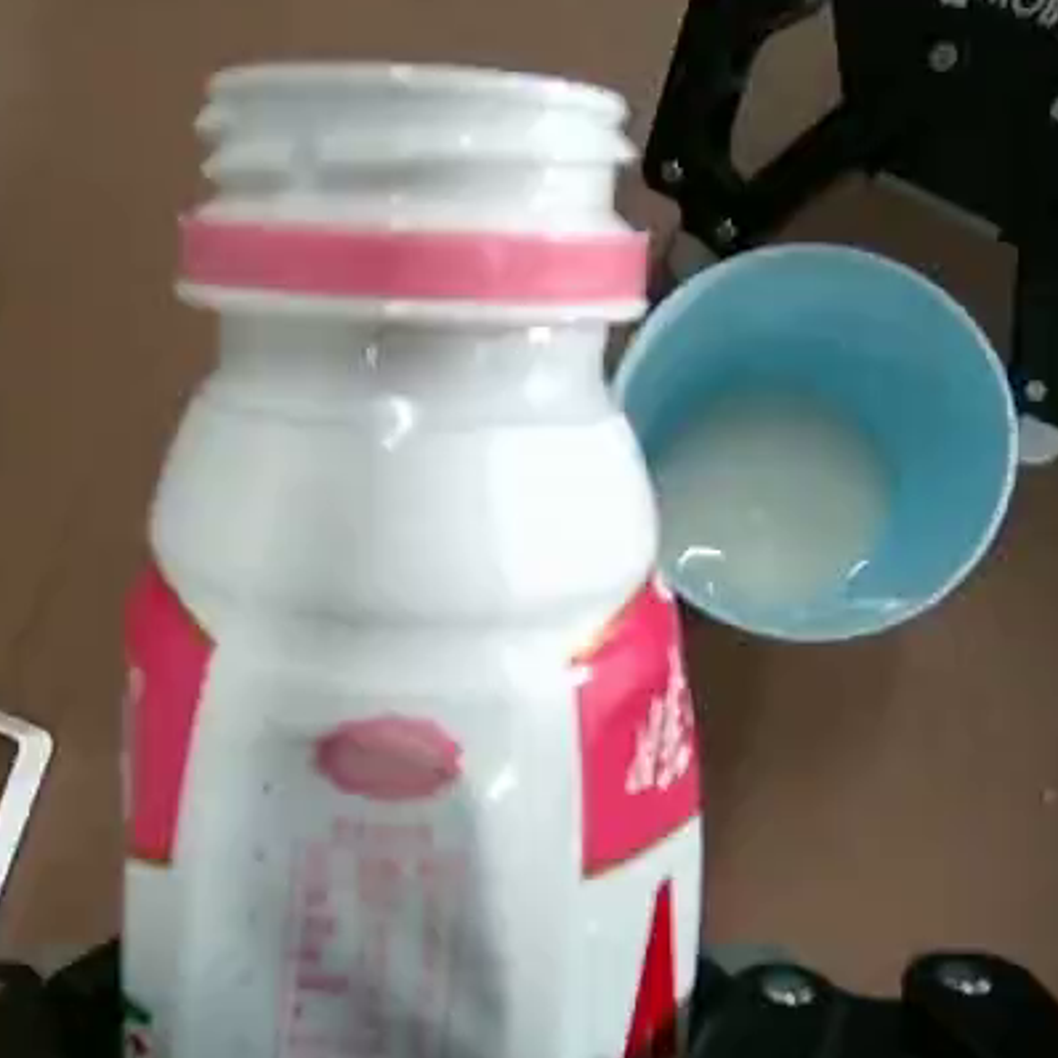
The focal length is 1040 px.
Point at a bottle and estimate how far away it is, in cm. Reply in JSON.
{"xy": [413, 602], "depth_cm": 7.5}
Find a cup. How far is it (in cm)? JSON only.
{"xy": [822, 439], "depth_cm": 26.1}
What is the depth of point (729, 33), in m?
0.211
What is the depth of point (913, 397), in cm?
22.4
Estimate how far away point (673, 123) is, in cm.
22.4
